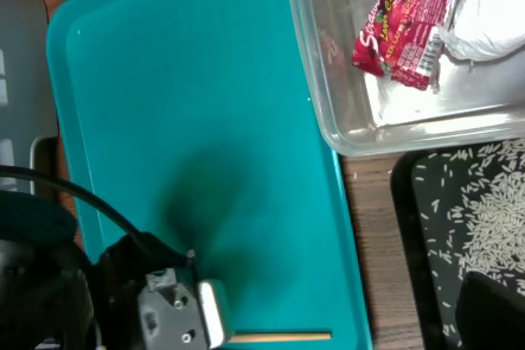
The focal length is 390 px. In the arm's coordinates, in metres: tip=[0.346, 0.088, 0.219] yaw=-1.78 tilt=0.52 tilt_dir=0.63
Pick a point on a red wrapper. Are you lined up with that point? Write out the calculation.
Red wrapper: pixel (397, 46)
Where the gripper would land: (384, 171)
Gap right in the picture ≈ 0.009 m
Gap up in the picture ≈ 0.092 m
Picture right, in the arm's axes = (cos(yaw), sin(yaw)) = (cos(-1.78), sin(-1.78)) = (-0.208, -0.978)
Picture up, in the arm's axes = (-sin(yaw), cos(yaw)) = (0.978, -0.208)
Move = gap right · picture right + gap up · picture up = 0.009 · (-0.208, -0.978) + 0.092 · (0.978, -0.208) = (0.088, -0.028) m
Target = tip + move = (0.346, 0.088) + (0.088, -0.028) = (0.434, 0.060) m
Length of the move = √(0.088² + (-0.028)²) = 0.092 m
Lined up (within 0.02 m)? 0.092 ≥ 0.02, so no
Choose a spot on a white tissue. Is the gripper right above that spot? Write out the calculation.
White tissue: pixel (510, 2)
Where the gripper would land: (384, 171)
Gap right in the picture ≈ 0.074 m
Gap up in the picture ≈ 0.110 m
Picture right, in the arm's axes = (cos(yaw), sin(yaw)) = (cos(-1.78), sin(-1.78)) = (-0.208, -0.978)
Picture up, in the arm's axes = (-sin(yaw), cos(yaw)) = (0.978, -0.208)
Move = gap right · picture right + gap up · picture up = 0.074 · (-0.208, -0.978) + 0.110 · (0.978, -0.208) = (0.092, -0.095) m
Target = tip + move = (0.346, 0.088) + (0.092, -0.095) = (0.438, -0.007) m
Length of the move = √(0.092² + (-0.095)²) = 0.132 m
Lined up (within 0.02 m)? 0.132 ≥ 0.02, so no
